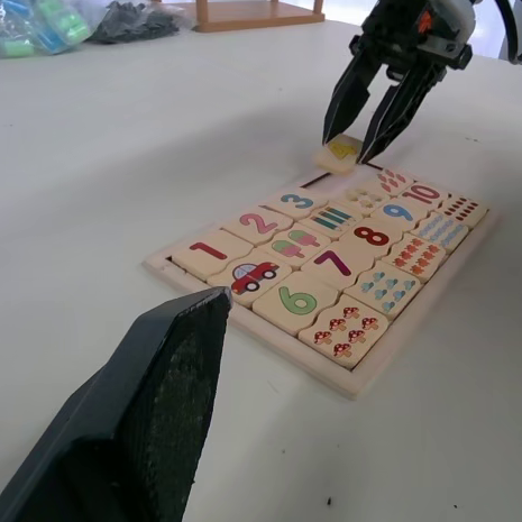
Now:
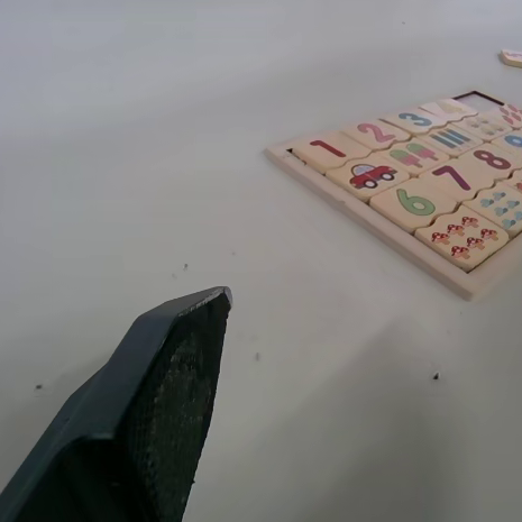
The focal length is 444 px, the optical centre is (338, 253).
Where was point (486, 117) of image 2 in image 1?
[365, 187]
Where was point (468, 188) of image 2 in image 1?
[349, 273]
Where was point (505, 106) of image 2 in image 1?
[383, 171]
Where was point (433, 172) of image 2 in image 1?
[315, 260]
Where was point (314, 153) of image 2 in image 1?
[194, 259]
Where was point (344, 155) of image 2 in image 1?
[225, 256]
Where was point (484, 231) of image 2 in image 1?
[365, 321]
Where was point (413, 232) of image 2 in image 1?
[297, 335]
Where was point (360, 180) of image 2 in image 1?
[242, 283]
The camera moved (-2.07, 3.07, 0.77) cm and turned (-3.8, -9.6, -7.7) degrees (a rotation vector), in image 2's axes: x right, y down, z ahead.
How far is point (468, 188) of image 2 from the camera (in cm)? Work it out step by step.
Same point in image 1: (349, 273)
Lens distortion: small
With the camera's turn undone = (349, 273) rotated by (3.8, 9.6, 7.7) degrees = (423, 250)
Shift in y = 250 - 188 = 62 px
Pixels from centre = 250 - 253 = -3 px
Depth = (focal length * move down - pixels from centre * move ahead) / shift = (444 * 3.07 - (-3) * 0.77) / 62 = (1363.08 - (-2.31)) / 62 = 1365.39 / 62 = 22.0 cm
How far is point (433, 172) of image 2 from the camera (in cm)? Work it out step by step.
Same point in image 1: (315, 260)
Lens distortion: small
With the camera's turn undone = (315, 260) rotated by (3.8, 9.6, 7.7) degrees = (391, 232)
Shift in y = 232 - 172 = 60 px
Pixels from centre = 232 - 253 = -21 px
Depth = (focal length * move down - pixels from centre * move ahead) / shift = (444 * 3.07 - (-21) * 0.77) / 60 = (1363.08 - (-16.17)) / 60 = 1379.25 / 60 = 23.0 cm
